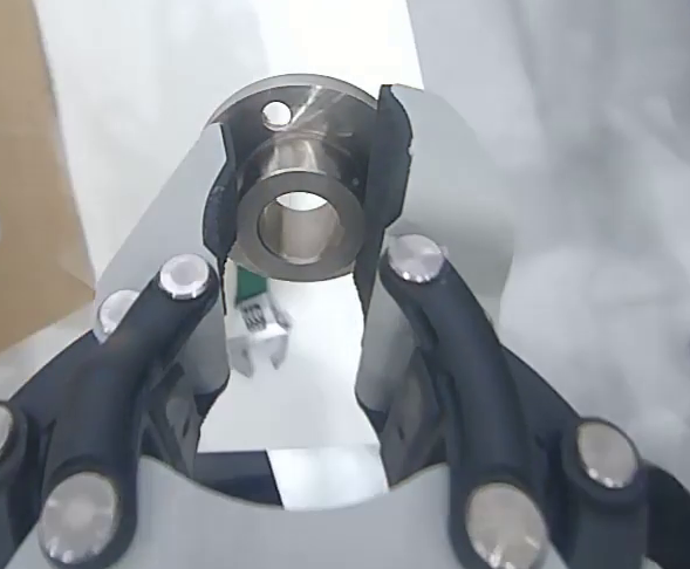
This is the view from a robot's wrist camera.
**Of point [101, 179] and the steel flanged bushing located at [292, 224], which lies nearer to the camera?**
the steel flanged bushing located at [292, 224]

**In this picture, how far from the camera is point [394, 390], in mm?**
approximately 98 mm

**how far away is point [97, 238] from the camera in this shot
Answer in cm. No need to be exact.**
approximately 35 cm

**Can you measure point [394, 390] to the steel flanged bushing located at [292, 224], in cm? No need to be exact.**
approximately 5 cm

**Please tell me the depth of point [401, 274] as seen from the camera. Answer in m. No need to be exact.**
approximately 0.09 m

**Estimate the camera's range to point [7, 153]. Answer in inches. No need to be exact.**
approximately 12 in

